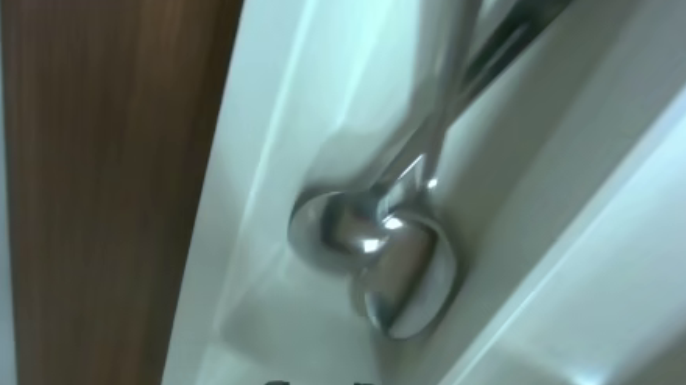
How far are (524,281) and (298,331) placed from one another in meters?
0.122

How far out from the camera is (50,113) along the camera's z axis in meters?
0.282

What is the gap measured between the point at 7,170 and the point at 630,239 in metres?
0.354

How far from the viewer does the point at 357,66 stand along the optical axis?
0.198 metres

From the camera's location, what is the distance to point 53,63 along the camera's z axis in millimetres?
265

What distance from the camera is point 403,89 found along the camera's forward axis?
0.198 m

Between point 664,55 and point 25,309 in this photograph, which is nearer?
point 664,55

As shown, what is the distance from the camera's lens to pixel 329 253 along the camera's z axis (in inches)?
9.33

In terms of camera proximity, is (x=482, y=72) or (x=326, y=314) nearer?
(x=482, y=72)

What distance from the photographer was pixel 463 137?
195mm

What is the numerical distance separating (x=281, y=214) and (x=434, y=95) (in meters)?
0.083

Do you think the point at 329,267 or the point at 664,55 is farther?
the point at 329,267

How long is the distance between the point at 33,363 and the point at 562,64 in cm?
48.9

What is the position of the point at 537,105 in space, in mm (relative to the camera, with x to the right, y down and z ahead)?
(67, -30, 182)

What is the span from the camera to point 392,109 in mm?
203

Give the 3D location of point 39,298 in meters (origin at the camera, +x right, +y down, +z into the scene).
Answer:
(-0.241, 0.084, 0.382)

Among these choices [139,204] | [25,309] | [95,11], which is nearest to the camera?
[95,11]

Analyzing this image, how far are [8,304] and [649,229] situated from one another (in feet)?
1.461

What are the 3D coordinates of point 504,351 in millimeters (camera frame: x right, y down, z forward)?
(76, 76, 241)

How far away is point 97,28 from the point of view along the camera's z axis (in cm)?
24.3

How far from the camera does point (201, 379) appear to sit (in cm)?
26.1

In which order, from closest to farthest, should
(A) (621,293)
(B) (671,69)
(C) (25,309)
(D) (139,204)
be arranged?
(B) (671,69) → (A) (621,293) → (D) (139,204) → (C) (25,309)

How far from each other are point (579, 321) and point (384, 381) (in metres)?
0.091
